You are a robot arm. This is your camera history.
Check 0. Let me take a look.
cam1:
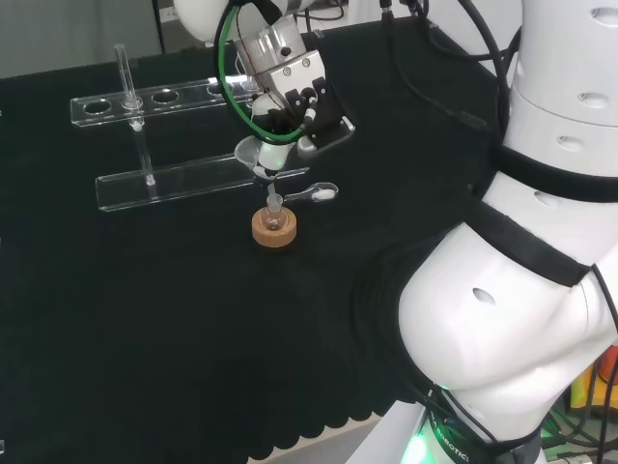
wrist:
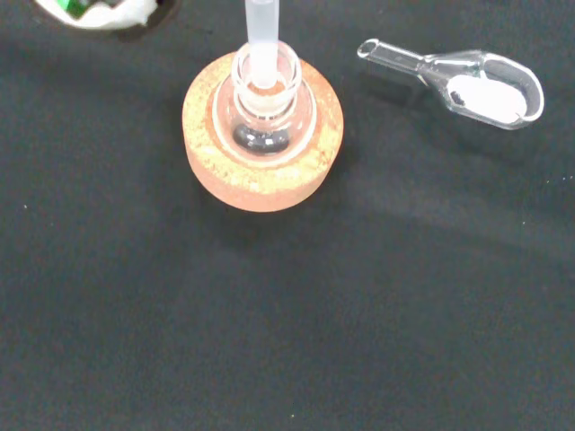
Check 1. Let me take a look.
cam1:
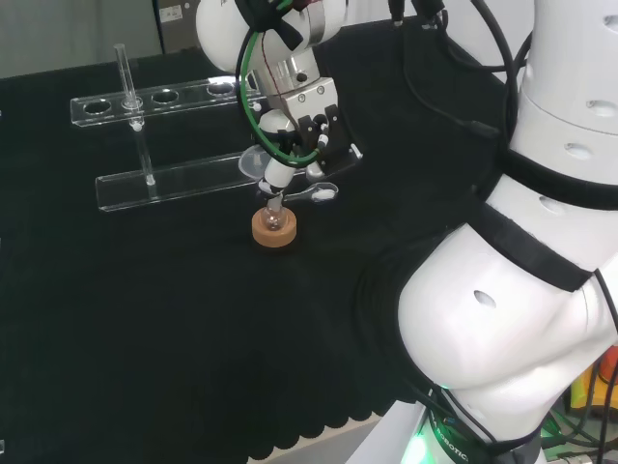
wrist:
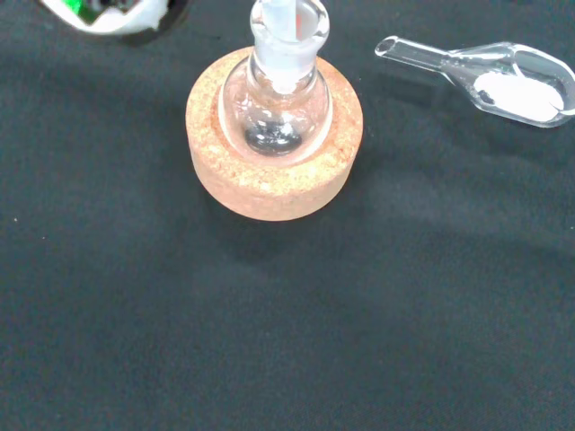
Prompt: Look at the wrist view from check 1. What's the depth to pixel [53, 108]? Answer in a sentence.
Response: Measured from the camera, pixel [53, 108] is 26.6 centimetres away.

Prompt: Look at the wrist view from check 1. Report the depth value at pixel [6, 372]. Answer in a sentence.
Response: The depth of pixel [6, 372] is 21.7 centimetres.

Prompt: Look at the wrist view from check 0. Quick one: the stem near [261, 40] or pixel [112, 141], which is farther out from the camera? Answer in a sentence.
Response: Given pixel [112, 141] and the stem near [261, 40], the farther one from the lens is pixel [112, 141].

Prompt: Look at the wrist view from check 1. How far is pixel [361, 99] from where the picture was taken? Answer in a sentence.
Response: The z-distance from the camera to pixel [361, 99] is 28.6 centimetres.

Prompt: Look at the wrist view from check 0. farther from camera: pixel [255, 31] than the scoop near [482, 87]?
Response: No.

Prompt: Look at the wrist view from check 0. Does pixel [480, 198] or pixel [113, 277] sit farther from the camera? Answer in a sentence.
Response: As for pixel [480, 198] and pixel [113, 277], the farther away is pixel [480, 198].

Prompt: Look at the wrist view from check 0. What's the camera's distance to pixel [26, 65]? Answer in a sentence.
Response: The estimated depth of pixel [26, 65] from the camera is 28.9 centimetres.

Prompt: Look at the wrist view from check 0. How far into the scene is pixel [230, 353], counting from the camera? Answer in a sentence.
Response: The z-distance from the camera to pixel [230, 353] is 25.9 centimetres.

